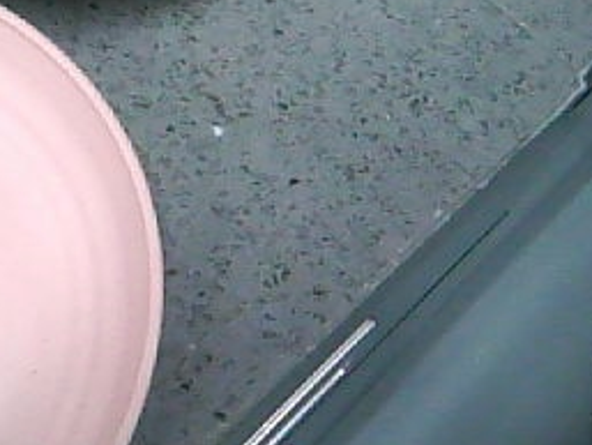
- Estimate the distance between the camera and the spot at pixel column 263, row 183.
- approx. 32.7 cm
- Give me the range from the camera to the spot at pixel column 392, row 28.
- approx. 36.1 cm
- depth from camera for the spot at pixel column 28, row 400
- approx. 28.0 cm
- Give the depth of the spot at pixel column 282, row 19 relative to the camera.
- approx. 35.5 cm
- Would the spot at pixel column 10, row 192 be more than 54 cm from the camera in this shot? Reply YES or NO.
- NO
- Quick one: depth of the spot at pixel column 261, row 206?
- approx. 32.3 cm
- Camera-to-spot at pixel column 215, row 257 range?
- approx. 31.3 cm
